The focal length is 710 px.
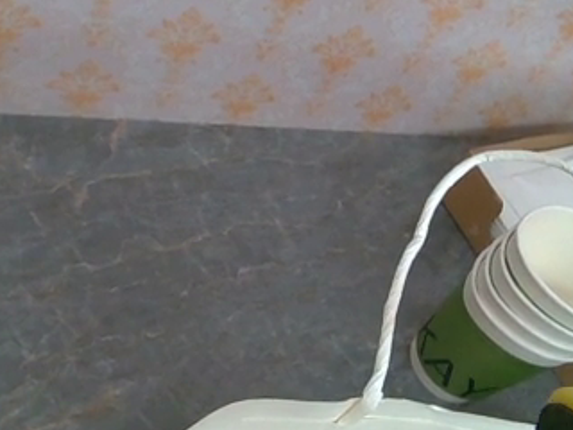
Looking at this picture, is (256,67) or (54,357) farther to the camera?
(256,67)

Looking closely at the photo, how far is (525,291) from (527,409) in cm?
17.8

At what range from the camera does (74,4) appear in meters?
0.485

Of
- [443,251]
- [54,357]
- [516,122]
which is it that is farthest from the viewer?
[516,122]

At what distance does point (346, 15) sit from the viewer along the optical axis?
572 millimetres

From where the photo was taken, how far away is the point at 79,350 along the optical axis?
466 mm

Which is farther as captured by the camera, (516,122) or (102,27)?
(516,122)

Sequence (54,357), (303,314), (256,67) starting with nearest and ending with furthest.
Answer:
(54,357) → (303,314) → (256,67)

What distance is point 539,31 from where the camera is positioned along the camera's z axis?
65.6 cm

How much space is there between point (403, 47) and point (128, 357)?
13.85 inches

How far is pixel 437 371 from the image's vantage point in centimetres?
54.2

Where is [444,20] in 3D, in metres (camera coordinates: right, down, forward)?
(0.133, -0.165, 0.610)

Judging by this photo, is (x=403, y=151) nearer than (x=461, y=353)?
No

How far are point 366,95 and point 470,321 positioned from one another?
0.821 feet

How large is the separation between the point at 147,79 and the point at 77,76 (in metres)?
0.058

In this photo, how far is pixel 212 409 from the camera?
18.97 inches

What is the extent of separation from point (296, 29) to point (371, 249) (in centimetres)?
19.6

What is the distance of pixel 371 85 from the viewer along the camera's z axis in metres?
0.654

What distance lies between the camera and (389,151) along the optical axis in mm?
703

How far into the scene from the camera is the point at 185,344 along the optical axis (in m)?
0.500

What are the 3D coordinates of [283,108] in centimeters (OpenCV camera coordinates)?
(-0.3, -9.8, 64.6)

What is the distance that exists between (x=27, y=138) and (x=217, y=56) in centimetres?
16.9

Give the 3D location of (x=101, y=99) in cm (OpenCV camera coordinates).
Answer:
(-15.5, -9.7, 57.2)
